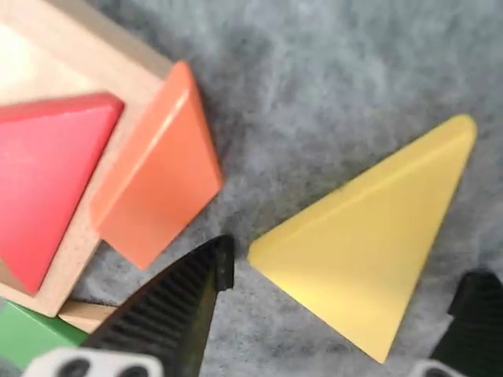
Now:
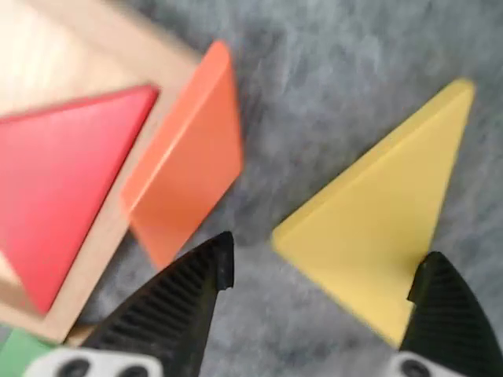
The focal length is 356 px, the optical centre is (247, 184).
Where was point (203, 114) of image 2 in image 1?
[167, 143]
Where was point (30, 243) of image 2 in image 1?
[13, 235]
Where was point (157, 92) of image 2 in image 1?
[123, 104]
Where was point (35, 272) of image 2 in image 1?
[22, 260]
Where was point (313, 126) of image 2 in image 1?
[303, 146]
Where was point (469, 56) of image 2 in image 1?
[497, 86]
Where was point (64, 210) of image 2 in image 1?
[40, 210]
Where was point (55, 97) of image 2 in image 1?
[22, 98]
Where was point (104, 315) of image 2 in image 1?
[95, 296]
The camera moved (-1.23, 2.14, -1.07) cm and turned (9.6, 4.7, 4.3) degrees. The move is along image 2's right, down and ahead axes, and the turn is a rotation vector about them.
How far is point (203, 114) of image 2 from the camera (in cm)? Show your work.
Same point in image 1: (167, 143)
Lens distortion: small
Corrected for the turn = (167, 143) rotated by (-9.6, -4.7, -4.3) degrees = (135, 210)
Parallax in y = 210 - 114 = 96 px
Pixels from centre = 210 - 184 = 26 px
Depth = (focal length * move down - pixels from centre * move ahead) / parallax = (356 * 2.14 - 26 * (-1.07)) / 96 = (761.84 - (-27.82)) / 96 = 789.66 / 96 = 8.2 cm
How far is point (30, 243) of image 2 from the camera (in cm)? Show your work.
Same point in image 1: (13, 235)
Lens distortion: small
Corrected for the turn = (13, 235) rotated by (-9.6, -4.7, -4.3) degrees = (-36, 324)
Parallax in y = 324 - 243 = 81 px
Pixels from centre = 324 - 184 = 140 px
Depth = (focal length * move down - pixels from centre * move ahead) / parallax = (356 * 2.14 - 140 * (-1.07)) / 81 = (761.84 - (-149.8)) / 81 = 911.64 / 81 = 11.3 cm
